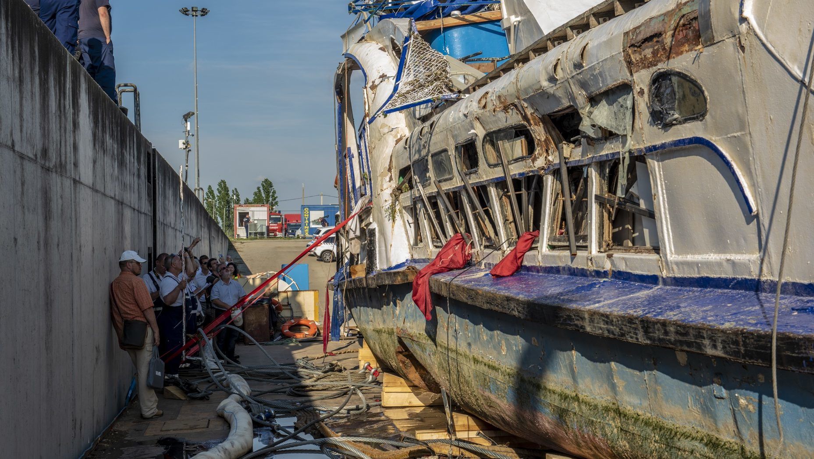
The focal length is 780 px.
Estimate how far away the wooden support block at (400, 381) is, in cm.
834.4
